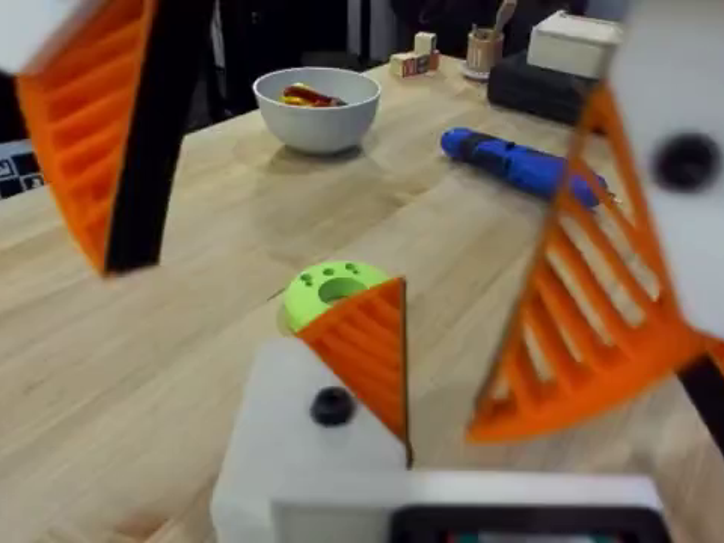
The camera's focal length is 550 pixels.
Tell which is farther away: the point at [334, 88] or the point at [211, 80].
point at [211, 80]
Guess how far the point at [398, 101] is from the lens. Report lengths in millimeters. Roughly is fine. Number only.
844
whats closer to the camera the point at [49, 39] or the point at [21, 322]
point at [49, 39]
Estimate the camera's range to the point at [144, 432]. Report lengths in millimeters. Roughly is fine. Number only.
347
